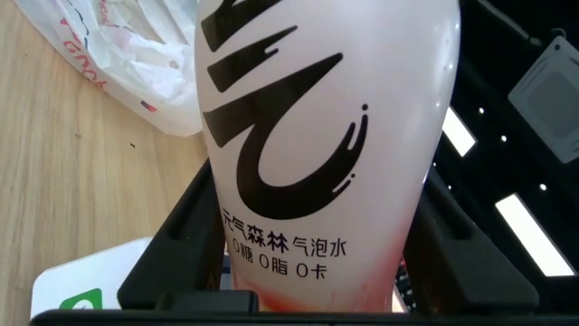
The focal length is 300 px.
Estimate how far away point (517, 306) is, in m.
0.063
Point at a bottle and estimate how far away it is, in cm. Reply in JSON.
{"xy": [327, 72], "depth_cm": 5.8}
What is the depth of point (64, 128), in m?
0.199
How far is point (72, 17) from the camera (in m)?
0.194
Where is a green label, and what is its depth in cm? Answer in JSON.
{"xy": [87, 300], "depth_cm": 12.1}
